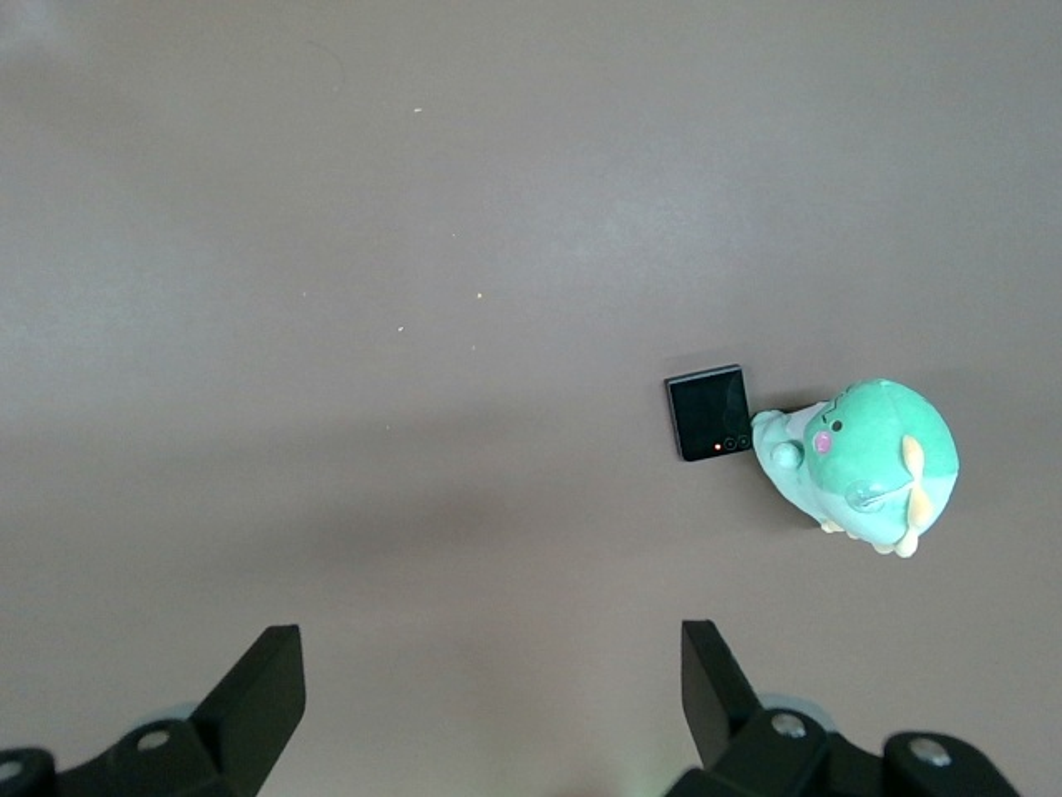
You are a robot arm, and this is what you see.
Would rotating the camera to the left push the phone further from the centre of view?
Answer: yes
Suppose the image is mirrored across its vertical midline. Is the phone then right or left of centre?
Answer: left
